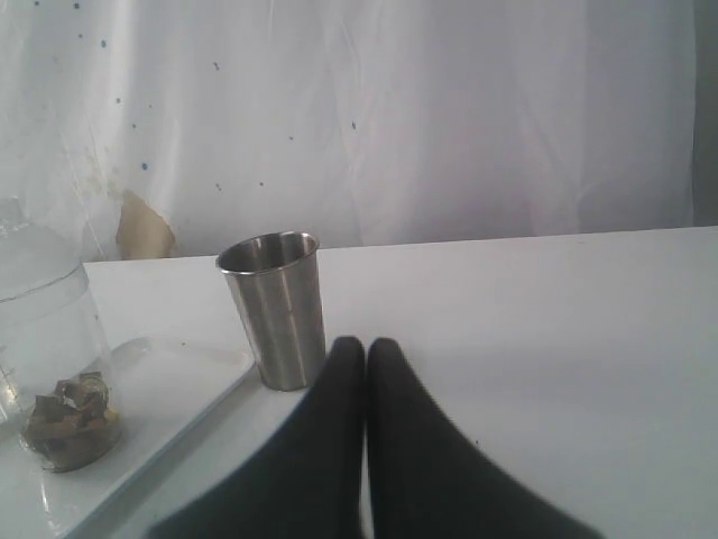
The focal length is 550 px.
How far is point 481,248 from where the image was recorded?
63.9cm

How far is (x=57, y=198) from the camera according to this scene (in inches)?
34.44

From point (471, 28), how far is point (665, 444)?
47.7 cm

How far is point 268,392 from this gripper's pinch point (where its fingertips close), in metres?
0.321

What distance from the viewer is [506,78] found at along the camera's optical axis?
2.077 feet

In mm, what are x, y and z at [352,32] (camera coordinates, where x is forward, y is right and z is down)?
(663, -7, -256)

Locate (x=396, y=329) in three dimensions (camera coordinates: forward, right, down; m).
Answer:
(0.482, 0.033, 0.072)

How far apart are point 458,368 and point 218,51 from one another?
0.526 m

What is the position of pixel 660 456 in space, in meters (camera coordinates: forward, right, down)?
(0.301, 0.163, 0.113)

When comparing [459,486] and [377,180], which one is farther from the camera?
[377,180]

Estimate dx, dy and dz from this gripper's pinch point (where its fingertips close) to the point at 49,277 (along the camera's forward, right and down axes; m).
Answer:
(0.207, -0.182, -0.016)

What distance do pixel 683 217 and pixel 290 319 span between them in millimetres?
484

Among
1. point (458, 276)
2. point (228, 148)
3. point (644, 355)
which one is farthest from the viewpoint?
point (228, 148)

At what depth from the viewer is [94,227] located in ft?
2.877

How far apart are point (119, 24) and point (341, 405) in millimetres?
795

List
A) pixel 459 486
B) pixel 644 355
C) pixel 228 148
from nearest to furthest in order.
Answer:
pixel 459 486
pixel 644 355
pixel 228 148

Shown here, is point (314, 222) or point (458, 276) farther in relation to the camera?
point (314, 222)

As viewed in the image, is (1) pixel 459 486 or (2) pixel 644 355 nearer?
(1) pixel 459 486

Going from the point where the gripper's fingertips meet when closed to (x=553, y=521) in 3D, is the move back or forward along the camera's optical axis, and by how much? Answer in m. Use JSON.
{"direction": "back", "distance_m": 0.061}

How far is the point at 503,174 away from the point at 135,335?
45.1 centimetres

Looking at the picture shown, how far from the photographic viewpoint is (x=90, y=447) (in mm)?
358

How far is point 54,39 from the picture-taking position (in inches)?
30.67

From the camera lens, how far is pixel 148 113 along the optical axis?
77.9 cm

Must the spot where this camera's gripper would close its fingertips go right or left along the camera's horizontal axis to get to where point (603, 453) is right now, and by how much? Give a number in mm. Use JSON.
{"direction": "right", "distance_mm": 134}

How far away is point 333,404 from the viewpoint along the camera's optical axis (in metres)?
0.088

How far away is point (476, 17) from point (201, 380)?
0.478 meters

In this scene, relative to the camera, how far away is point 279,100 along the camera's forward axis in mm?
717
